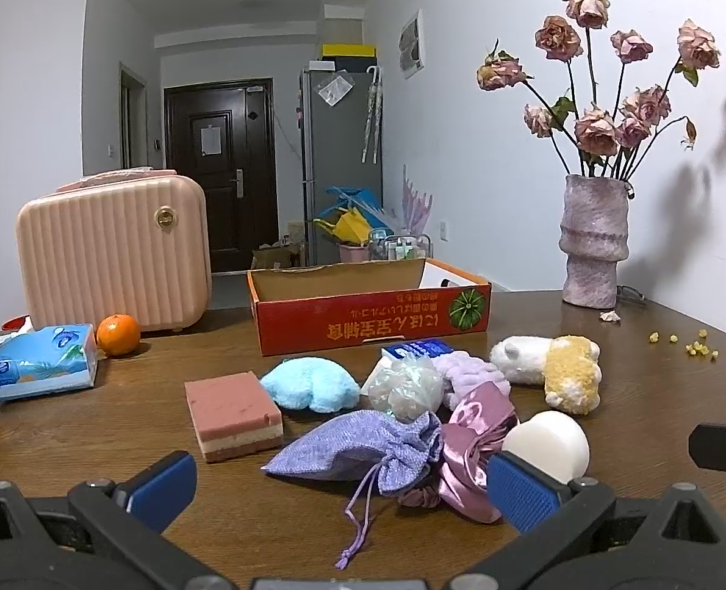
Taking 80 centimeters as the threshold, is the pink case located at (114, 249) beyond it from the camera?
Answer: Nope.
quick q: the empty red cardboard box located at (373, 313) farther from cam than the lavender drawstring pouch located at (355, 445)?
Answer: Yep.
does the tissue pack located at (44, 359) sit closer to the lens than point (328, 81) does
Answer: Yep.
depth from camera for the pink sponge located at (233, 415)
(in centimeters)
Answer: ~35.4 centimeters.
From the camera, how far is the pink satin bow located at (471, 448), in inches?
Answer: ~10.9 inches.
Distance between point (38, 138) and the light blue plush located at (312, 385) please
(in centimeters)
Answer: ~292.8 centimeters.
